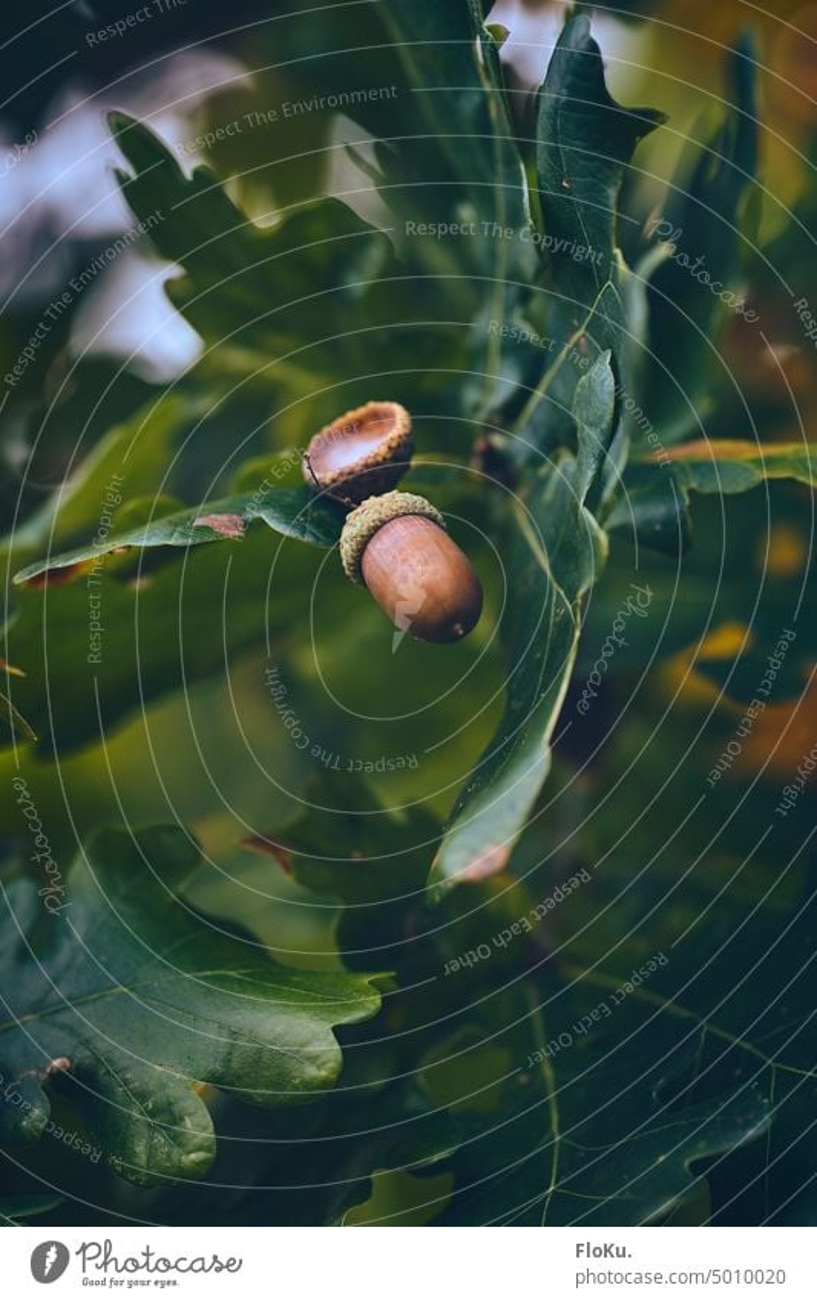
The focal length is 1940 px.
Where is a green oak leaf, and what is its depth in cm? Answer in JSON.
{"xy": [534, 640], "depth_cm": 26.8}
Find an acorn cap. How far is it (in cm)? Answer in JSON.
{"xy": [360, 451], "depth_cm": 29.0}
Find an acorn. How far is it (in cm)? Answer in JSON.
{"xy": [411, 566], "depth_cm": 27.6}
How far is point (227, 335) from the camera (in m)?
0.314
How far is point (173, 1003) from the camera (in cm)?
28.4
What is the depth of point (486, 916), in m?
0.298
